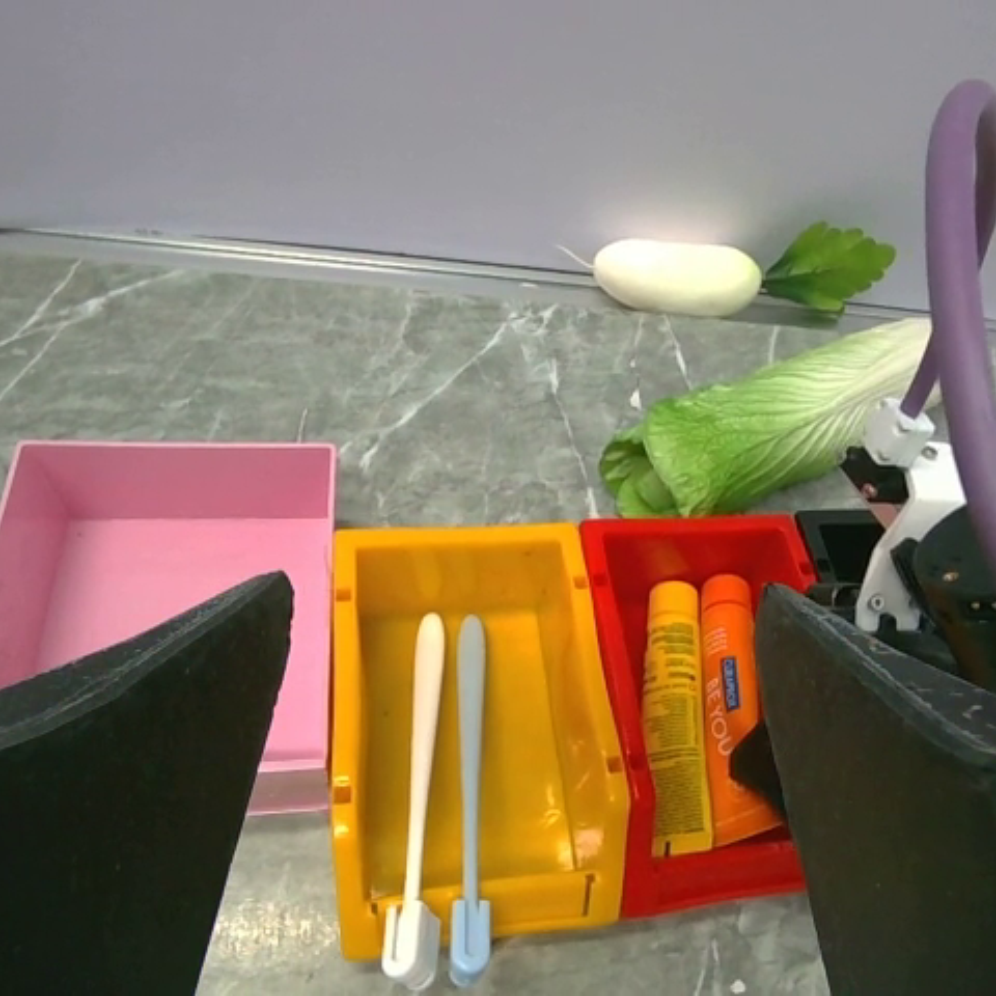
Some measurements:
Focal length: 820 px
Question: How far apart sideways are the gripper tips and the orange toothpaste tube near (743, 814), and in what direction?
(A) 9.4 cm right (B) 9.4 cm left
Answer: A

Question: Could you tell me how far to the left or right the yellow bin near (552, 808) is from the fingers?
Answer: 0.5 cm right

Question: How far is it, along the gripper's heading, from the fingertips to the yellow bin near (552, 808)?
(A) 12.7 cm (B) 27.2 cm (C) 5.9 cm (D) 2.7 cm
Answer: C

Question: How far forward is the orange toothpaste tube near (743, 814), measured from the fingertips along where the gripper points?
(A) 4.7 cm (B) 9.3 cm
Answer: A

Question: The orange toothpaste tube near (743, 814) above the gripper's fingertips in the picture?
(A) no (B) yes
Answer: A

